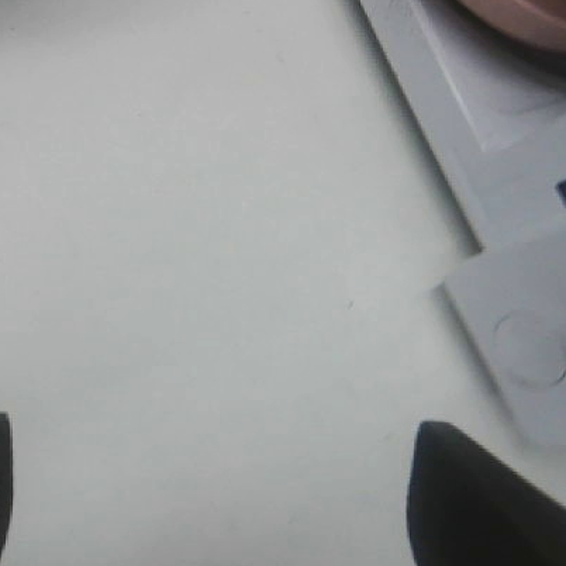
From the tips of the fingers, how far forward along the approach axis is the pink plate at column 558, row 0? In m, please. 0.287 m
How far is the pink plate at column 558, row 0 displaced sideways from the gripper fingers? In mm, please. 179 mm right
